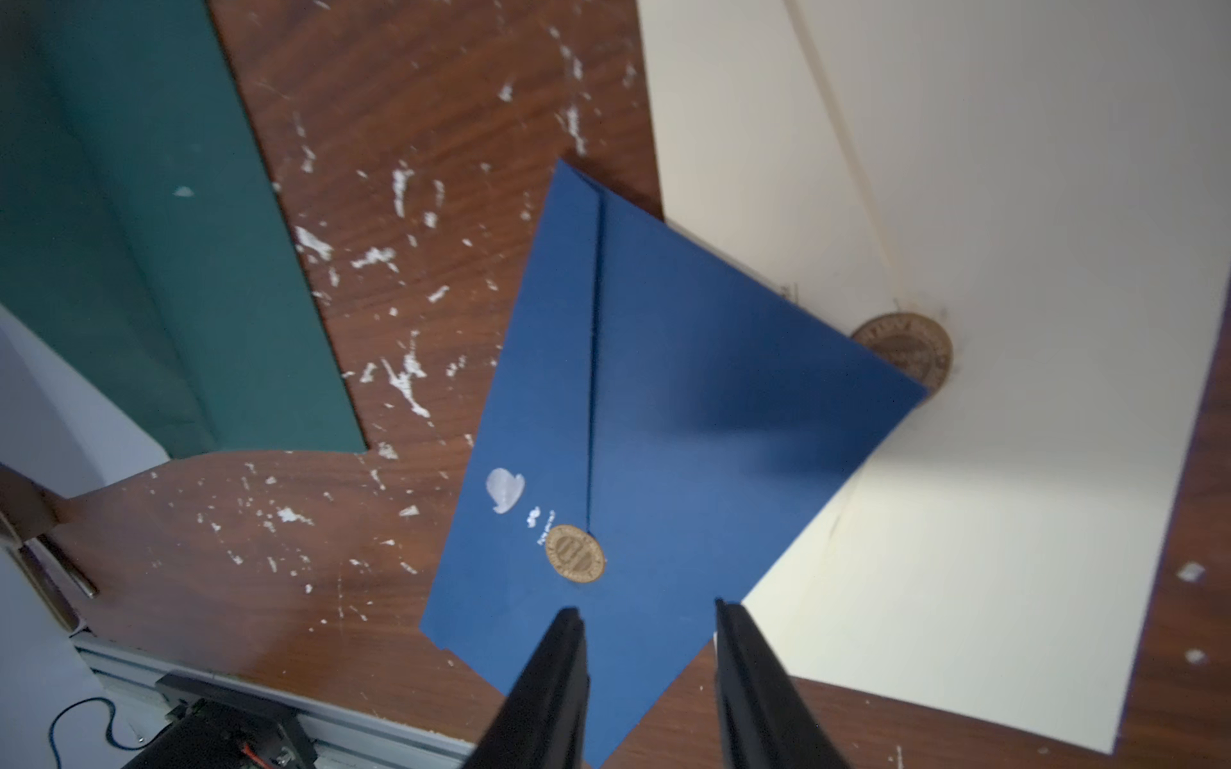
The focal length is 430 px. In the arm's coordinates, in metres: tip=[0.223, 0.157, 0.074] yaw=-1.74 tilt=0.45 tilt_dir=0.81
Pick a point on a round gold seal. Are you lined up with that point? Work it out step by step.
Round gold seal: pixel (574, 553)
Going straight down, the gripper lands at: (689, 513)
Gap right in the picture ≈ -0.043 m
Gap up in the picture ≈ -0.025 m
Picture right, in the arm's axes = (cos(yaw), sin(yaw)) = (cos(-1.74), sin(-1.74)) = (-0.168, -0.986)
Picture up, in the arm's axes = (-sin(yaw), cos(yaw)) = (0.986, -0.168)
Move = gap right · picture right + gap up · picture up = -0.043 · (-0.168, -0.986) + (-0.025) · (0.986, -0.168) = (-0.017, 0.047) m
Goal = tip + move = (0.223, 0.157) + (-0.017, 0.047) = (0.206, 0.204) m
Length of the move = √((-0.017)² + 0.047²) = 0.050 m
Lined up (within 0.02 m)? 0.050 ≥ 0.02, so no
